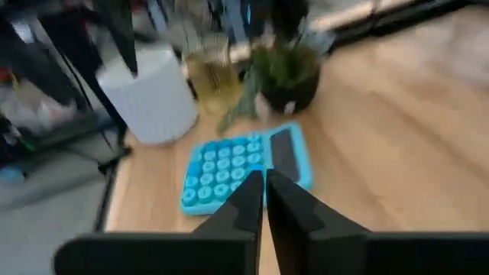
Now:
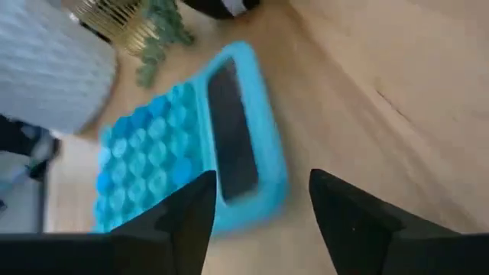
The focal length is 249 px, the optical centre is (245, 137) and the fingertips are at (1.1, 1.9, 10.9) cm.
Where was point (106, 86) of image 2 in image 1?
[190, 124]
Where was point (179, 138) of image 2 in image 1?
[254, 156]
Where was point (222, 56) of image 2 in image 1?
[283, 127]
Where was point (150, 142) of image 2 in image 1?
[233, 155]
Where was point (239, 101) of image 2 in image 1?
[293, 146]
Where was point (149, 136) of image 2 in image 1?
[232, 152]
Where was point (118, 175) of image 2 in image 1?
[207, 168]
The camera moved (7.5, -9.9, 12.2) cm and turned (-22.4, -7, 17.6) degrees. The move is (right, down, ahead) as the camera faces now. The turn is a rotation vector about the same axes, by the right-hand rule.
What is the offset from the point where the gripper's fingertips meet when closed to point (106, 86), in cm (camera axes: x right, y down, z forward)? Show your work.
Same point in image 1: (190, 124)
Lens distortion: small
With the camera's turn undone = (190, 124) rotated by (22.4, 7, -17.6) degrees = (201, 37)
Shift in x = 201 - 106 = 95 px
Pixels from centre = 201 - 245 = -44 px
Depth = (focal length · move right - pixels from centre · move ahead) / shift = (249 · 7.5 - (-44) · 12.2) / 95 = (1867.5 - (-536.8)) / 95 = 2404.3 / 95 = 25.3 cm
Right of the camera ≈ -14.2 cm
Down from the camera ≈ -5.3 cm
Offset = (right, down, depth) - fingertips = (-14.2, -5.3, 25.3) - (1.1, 1.9, 10.9) = (-15.3, -7.2, 14.4) cm
Between the fingers? no
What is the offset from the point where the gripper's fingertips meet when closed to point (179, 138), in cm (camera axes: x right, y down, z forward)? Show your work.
Same point in image 1: (254, 156)
Lens distortion: small
With the camera's turn undone = (254, 156) rotated by (22.4, 7, -17.6) degrees = (276, 48)
Shift in x = 276 - 179 = 97 px
Pixels from centre = 276 - 245 = 31 px
Depth = (focal length · move right - pixels from centre · move ahead) / shift = (249 · 7.5 - 31 · 12.2) / 97 = (1867.5 - 378.2) / 97 = 1489.3 / 97 = 15.4 cm
Right of the camera = (x - centre x) · depth / focal length = (179 - 245) · 15.4 / 249 = -4.1 cm
Down from the camera = (y - centre y) · depth / focal length = (138 - 137) · 15.4 / 249 = 0.1 cm
Offset = (right, down, depth) - fingertips = (-4.1, 0.1, 15.4) - (1.1, 1.9, 10.9) = (-5.2, -1.8, 4.5) cm
Between the fingers? no
